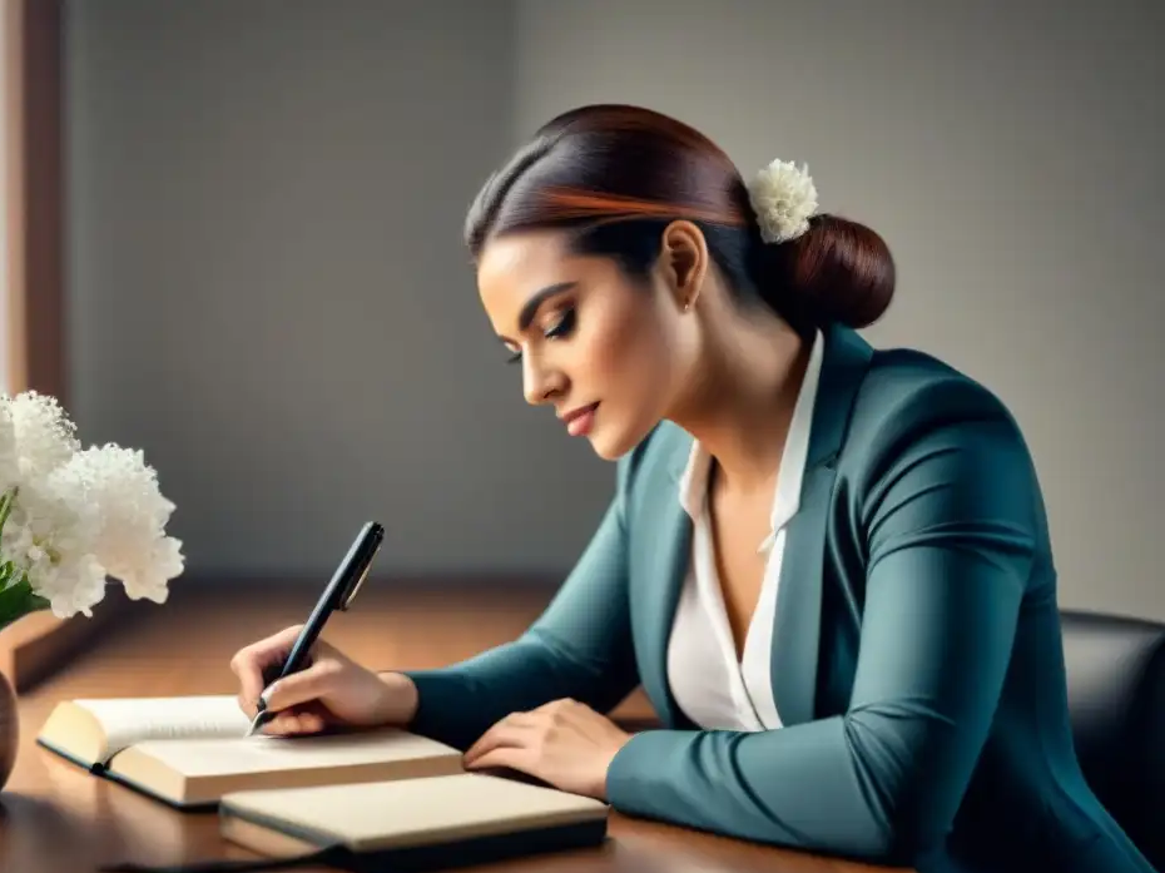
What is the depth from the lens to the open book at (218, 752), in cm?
118.3
